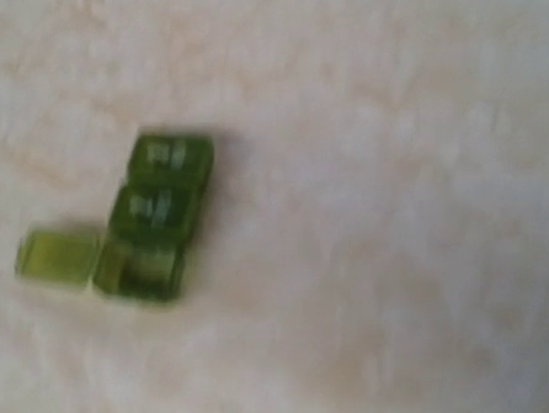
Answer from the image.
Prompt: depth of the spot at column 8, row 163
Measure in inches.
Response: ~13.8 in.

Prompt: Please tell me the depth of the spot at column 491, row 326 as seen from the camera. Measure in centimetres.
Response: ~26.3 cm.

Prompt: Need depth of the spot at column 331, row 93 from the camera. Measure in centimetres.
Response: ~33.5 cm.

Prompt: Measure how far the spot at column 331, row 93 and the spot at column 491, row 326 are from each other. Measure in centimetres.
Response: ~14.7 cm.

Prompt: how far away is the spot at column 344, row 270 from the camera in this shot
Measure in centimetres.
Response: ~28.6 cm.

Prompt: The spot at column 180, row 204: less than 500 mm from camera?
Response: Yes.

